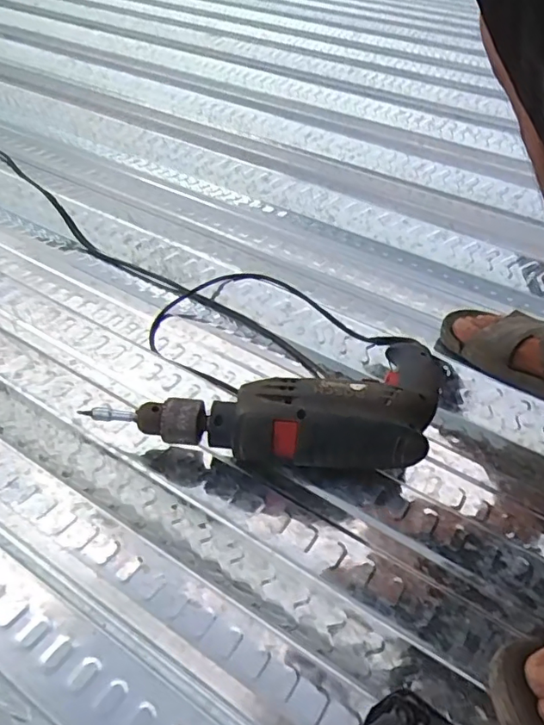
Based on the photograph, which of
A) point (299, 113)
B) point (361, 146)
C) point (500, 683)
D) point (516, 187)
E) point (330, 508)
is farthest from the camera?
point (299, 113)

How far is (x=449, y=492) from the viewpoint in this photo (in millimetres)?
564

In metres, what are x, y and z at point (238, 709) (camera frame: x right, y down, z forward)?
(-0.024, 0.247, 0.390)

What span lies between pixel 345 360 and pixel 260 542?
315mm

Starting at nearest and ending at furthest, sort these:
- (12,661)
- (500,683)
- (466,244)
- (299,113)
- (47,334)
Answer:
(500,683), (12,661), (47,334), (466,244), (299,113)

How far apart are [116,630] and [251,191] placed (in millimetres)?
820

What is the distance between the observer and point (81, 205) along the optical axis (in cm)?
87.6

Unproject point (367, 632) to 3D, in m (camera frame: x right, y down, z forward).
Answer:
(0.072, 0.203, 0.411)

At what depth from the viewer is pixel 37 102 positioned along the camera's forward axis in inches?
50.66

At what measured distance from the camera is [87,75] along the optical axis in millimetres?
1545

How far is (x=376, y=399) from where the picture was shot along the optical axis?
1.583ft

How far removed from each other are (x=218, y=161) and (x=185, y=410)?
74.7cm

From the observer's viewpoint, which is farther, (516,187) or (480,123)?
(480,123)

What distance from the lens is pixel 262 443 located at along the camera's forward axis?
47.3 centimetres

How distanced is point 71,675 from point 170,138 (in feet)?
3.369

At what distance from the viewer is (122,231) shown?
0.839m

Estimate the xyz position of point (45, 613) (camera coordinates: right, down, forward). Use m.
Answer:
(-0.178, 0.196, 0.428)

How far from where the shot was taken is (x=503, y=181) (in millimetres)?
1148

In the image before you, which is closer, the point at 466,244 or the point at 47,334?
the point at 47,334

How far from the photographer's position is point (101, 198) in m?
0.891

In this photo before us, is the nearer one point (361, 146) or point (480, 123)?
point (361, 146)

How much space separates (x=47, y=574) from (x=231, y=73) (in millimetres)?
1652

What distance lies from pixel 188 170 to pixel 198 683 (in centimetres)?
96.1
